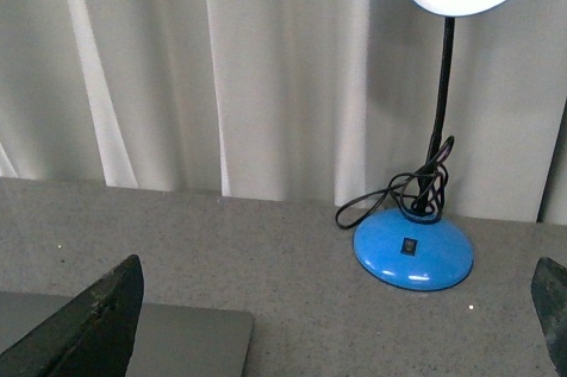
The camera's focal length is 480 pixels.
the laptop at x=176, y=365 left-right relation to gripper ... left
the laptop at x=176, y=365 depth value (centimetres) ... 42.3
Cam-frame end effector up/down to face the laptop at x=176, y=365 ... down
